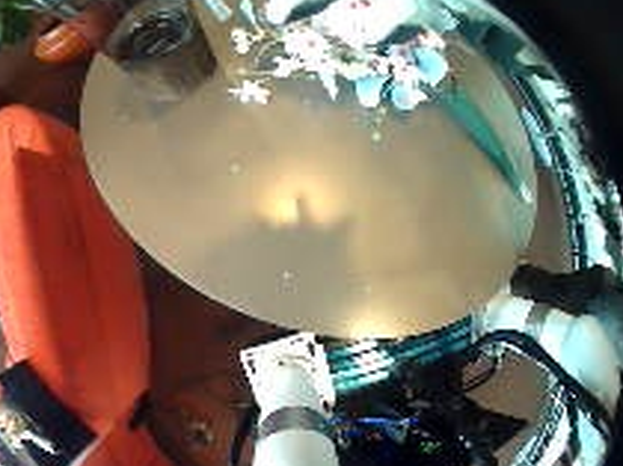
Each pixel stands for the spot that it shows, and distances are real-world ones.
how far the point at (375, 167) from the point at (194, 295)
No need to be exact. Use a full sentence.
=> The vector from the point at (375, 167) to the point at (194, 295) has a length of 94 cm.
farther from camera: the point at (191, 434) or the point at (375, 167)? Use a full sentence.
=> Comparing how far the point at (191, 434) and the point at (375, 167) are from the camera, the farther is the point at (191, 434).
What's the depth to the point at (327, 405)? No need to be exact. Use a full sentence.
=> The point at (327, 405) has a depth from the camera of 33 cm.
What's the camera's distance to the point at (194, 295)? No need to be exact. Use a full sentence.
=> From the viewpoint of this photo, the point at (194, 295) is 91 cm away.
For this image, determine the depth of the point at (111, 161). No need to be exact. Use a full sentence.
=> The range from the camera to the point at (111, 161) is 25 cm.
